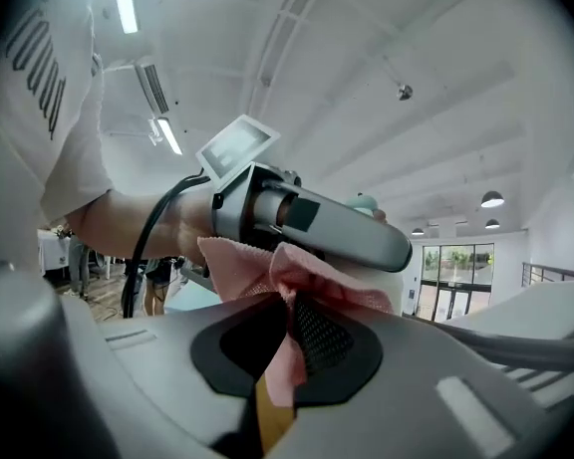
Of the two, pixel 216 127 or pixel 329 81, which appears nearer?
pixel 329 81

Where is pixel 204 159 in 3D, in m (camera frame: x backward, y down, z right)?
(-0.119, -0.062, -0.075)

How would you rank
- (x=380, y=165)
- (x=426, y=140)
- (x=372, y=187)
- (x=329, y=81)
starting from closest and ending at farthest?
1. (x=329, y=81)
2. (x=426, y=140)
3. (x=380, y=165)
4. (x=372, y=187)

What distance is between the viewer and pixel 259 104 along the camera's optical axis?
2.03 m

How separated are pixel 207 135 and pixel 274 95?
1.92 metres

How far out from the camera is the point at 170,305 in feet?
2.73

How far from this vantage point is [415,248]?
5485mm

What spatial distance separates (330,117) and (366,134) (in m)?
0.90

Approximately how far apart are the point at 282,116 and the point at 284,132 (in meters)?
0.46

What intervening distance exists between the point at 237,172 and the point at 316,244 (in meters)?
0.08

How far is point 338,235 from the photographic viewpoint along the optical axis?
8.2 cm

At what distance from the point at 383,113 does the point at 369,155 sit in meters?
1.35

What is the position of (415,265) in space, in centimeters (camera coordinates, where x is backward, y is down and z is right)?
(-537.2, 168.4, 563.7)

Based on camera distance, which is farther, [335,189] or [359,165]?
[335,189]

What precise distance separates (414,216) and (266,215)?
24.031ft

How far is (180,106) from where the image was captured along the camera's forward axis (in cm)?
198.3

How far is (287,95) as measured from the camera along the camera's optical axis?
1.95 meters

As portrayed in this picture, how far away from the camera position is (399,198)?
4.53 m

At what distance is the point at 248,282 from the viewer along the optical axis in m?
0.11

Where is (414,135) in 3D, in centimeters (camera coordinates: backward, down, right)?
(-220.0, -192.5, 264.5)

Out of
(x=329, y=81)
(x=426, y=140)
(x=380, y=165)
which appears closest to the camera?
(x=329, y=81)

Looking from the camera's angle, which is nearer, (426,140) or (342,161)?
(426,140)

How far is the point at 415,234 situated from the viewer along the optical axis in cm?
515.9
